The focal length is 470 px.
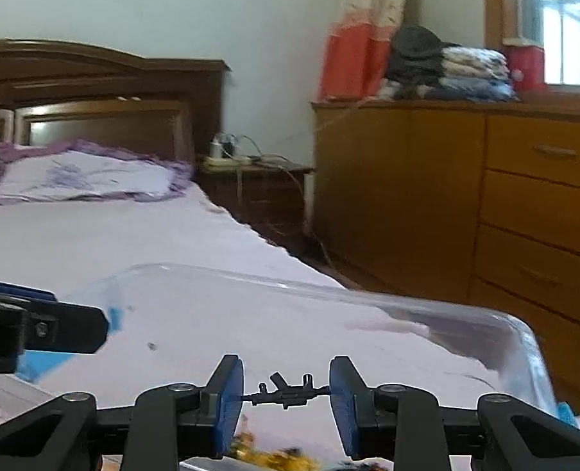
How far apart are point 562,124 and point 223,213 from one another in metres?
0.95

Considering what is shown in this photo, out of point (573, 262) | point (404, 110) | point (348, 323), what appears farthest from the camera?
point (404, 110)

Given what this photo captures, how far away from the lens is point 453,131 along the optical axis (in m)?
1.45

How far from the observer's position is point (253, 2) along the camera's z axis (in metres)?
2.11

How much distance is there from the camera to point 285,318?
0.30 metres

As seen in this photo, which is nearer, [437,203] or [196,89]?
[437,203]

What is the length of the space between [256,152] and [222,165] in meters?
0.21

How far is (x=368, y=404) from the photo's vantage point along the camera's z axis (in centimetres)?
10.0

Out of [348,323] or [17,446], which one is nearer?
[17,446]

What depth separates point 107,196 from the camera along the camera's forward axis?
154.4cm

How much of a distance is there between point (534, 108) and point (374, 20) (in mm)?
1110

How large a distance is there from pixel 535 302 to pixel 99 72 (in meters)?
1.89

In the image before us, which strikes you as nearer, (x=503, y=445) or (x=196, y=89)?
(x=503, y=445)

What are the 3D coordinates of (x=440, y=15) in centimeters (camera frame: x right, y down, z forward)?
(69.2, -102.1, 196.9)

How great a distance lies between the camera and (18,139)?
1743 mm

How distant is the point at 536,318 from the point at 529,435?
1276mm

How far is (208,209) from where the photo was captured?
138.1cm

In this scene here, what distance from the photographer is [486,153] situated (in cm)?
132.2

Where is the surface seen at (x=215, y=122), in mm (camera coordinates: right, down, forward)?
(-336, -515, 2122)

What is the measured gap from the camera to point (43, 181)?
159.4 centimetres

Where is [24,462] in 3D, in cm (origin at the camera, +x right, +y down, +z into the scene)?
(-4.1, 3.5, 6.0)

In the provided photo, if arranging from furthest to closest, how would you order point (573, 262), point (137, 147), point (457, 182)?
point (137, 147) > point (457, 182) > point (573, 262)

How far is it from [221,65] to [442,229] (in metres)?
1.25
